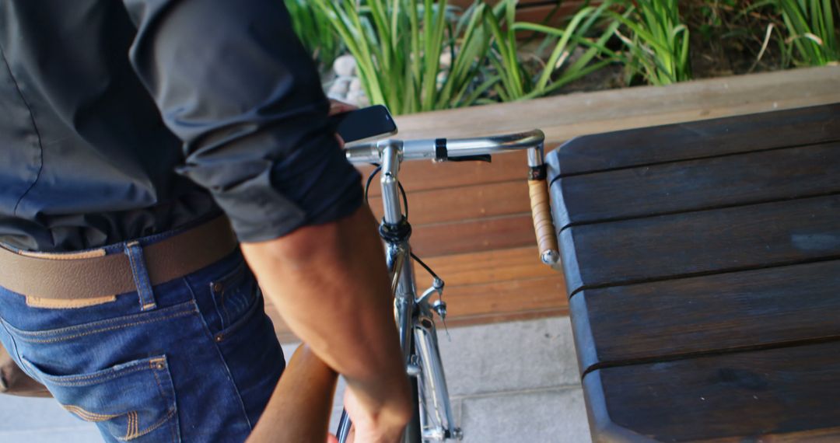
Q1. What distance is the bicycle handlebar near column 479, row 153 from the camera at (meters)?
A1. 1.49

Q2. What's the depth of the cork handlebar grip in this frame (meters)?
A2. 1.51

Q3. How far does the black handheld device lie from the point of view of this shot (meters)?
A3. 1.40

